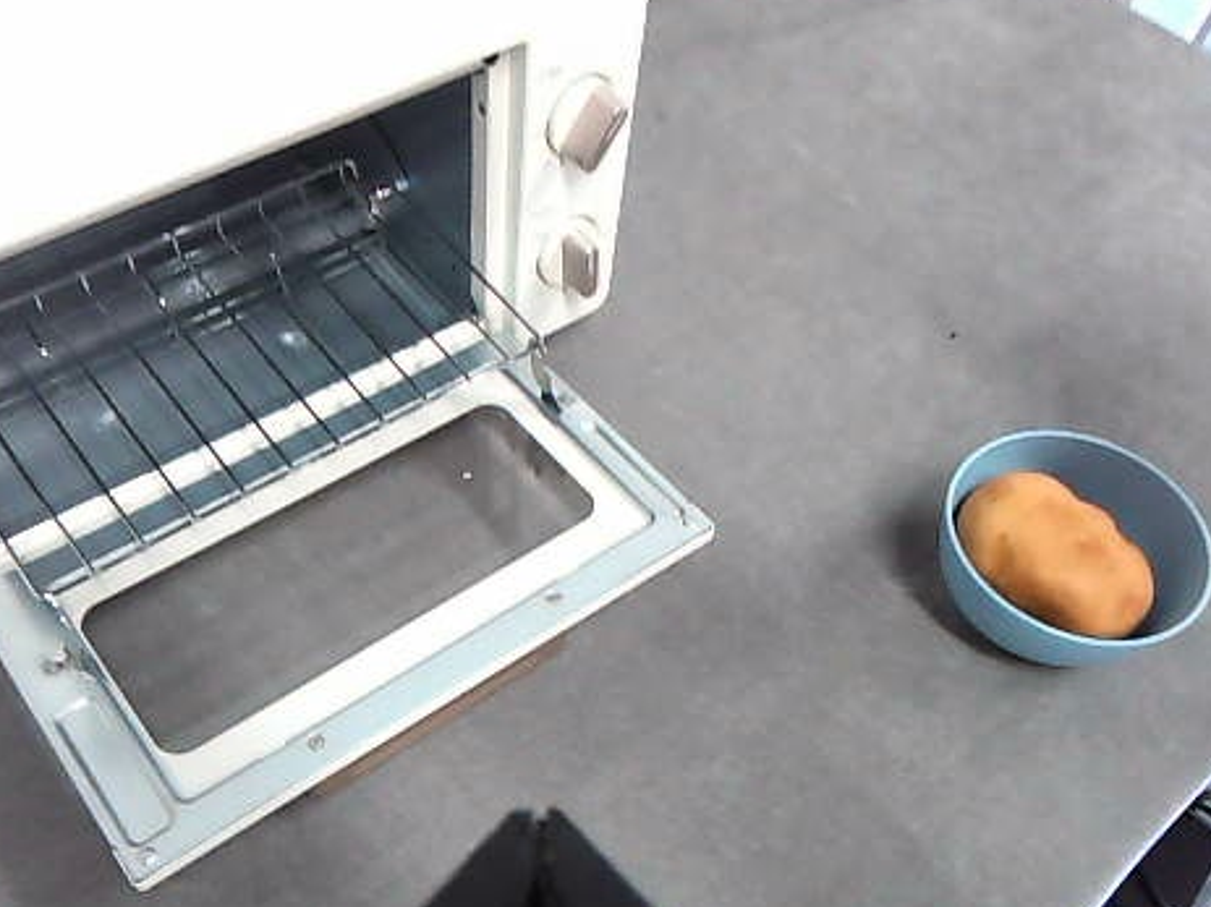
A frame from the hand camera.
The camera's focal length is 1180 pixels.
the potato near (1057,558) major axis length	0.092 m
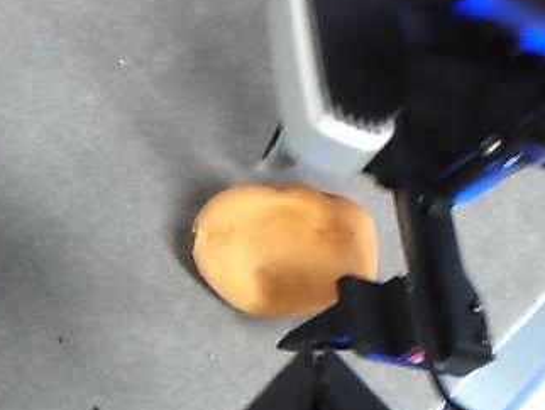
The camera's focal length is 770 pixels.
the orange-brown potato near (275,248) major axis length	0.093 m
